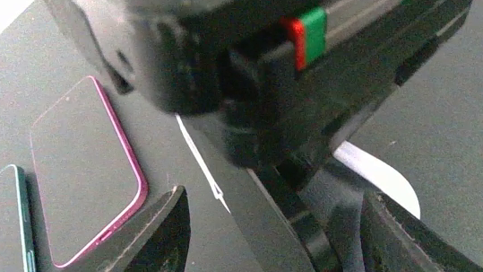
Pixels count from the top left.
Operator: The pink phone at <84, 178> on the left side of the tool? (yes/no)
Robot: Yes
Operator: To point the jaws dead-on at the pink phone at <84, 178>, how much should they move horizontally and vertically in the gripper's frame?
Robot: The sideways and vertical offset from the gripper's axis to the pink phone at <84, 178> is 130 millimeters left and 85 millimeters down.
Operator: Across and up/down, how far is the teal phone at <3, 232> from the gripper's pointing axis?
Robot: It's 187 millimeters left and 120 millimeters down in the gripper's frame.
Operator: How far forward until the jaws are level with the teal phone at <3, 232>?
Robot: That'd be 98 millimeters.
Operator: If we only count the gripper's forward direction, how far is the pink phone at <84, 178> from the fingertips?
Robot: About 114 millimeters, forward only.
